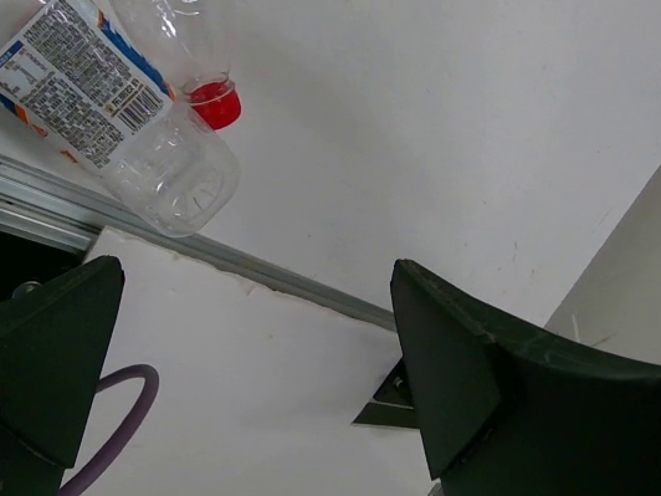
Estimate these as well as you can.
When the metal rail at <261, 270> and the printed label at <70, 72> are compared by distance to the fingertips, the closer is the printed label.
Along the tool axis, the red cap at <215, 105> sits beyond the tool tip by 5.8 in.
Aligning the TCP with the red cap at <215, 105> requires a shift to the left.
